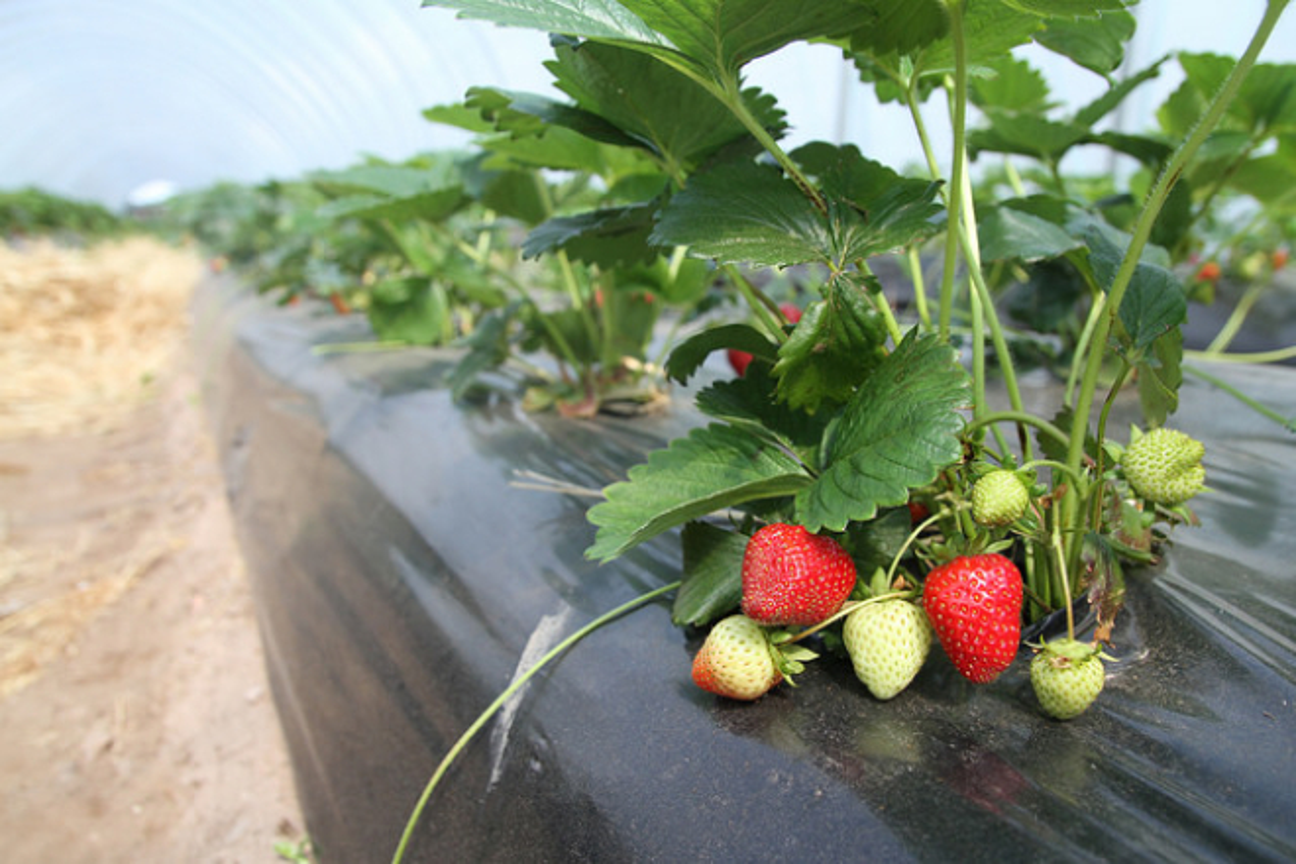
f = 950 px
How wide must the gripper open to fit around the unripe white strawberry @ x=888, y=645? 28 mm.
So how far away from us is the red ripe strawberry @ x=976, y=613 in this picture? 291 mm.
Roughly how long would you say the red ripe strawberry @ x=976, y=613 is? 39 mm.
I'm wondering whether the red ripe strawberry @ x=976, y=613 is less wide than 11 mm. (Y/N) N.
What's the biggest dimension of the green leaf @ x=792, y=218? 96 mm.
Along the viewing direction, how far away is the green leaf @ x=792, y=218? 324 mm.
